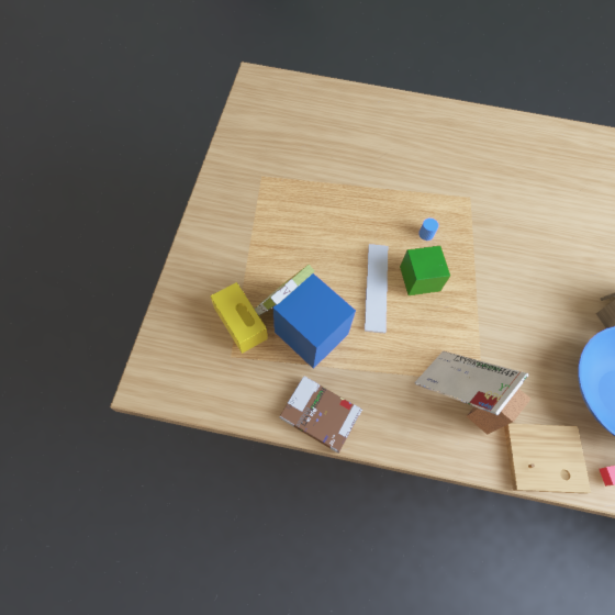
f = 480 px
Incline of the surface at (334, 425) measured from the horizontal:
0°
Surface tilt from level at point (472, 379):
47°
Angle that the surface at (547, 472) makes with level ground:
0°
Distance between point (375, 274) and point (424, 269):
86 mm
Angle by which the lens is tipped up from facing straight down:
25°
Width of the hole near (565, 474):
14 mm
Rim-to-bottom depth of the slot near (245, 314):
10 mm
